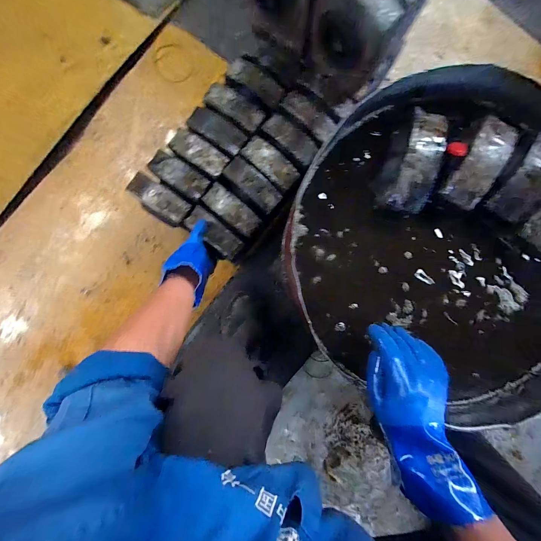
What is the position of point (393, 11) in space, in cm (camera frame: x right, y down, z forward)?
(22.4, -47.1, 46.8)

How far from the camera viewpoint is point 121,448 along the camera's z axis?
0.777ft

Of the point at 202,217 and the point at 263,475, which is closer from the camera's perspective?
the point at 263,475

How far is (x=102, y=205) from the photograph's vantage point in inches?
33.76

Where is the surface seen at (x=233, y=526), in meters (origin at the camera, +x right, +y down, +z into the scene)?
(-0.029, 0.202, 0.203)

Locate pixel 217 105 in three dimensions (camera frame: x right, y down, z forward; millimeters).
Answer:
(-132, -416, 663)

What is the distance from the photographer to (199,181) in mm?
665

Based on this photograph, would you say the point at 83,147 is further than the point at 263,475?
Yes

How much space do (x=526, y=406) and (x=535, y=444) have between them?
0.71 meters

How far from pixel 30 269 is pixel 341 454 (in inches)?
44.17

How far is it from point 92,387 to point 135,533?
0.495 ft

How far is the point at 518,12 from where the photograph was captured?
1018 mm

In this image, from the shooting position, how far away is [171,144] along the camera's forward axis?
675 mm

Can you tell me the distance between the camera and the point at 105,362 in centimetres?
31.7

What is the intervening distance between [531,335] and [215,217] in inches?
27.97

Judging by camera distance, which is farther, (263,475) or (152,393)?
(152,393)

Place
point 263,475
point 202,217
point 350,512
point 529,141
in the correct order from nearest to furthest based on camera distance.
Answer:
point 263,475, point 529,141, point 202,217, point 350,512

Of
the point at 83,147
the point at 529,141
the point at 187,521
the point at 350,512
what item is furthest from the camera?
the point at 83,147

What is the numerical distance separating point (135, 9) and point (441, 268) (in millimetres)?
1171

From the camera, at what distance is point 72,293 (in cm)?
82.7

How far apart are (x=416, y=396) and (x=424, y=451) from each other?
7.2 cm

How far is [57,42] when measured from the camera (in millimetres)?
843

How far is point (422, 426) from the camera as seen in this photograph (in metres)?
0.33
